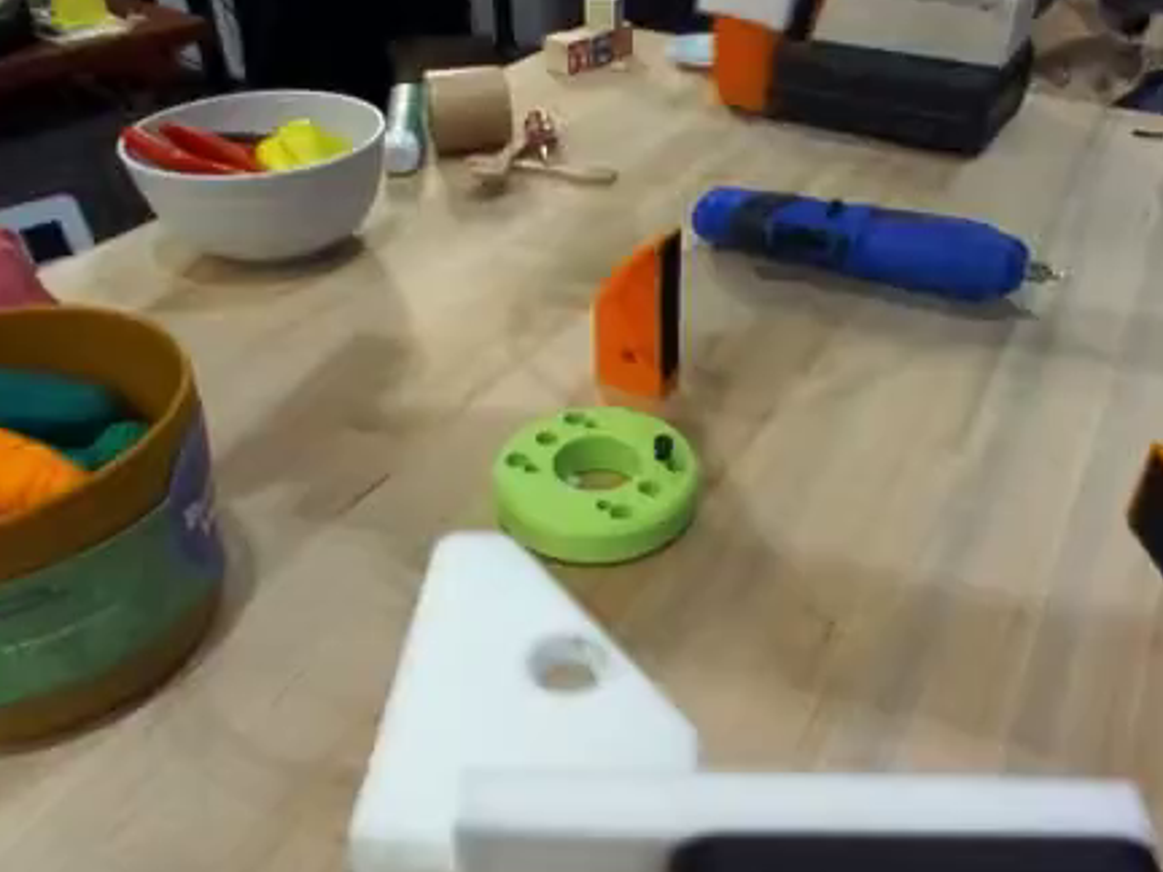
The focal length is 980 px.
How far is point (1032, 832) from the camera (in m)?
0.099
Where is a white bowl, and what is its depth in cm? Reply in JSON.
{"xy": [270, 216], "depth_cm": 55.9}
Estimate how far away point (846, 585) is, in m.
0.396
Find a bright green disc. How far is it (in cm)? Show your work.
Pixel: (598, 475)
Edge pixels: (496, 484), (698, 484)
Apparent span = 698 − 496 = 202 px
True span ≈ 8.4 cm
Depth = focal length × true span ÷ apparent span = 980 × 8.4 ÷ 202 = 40.8 cm
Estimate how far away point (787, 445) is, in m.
0.470
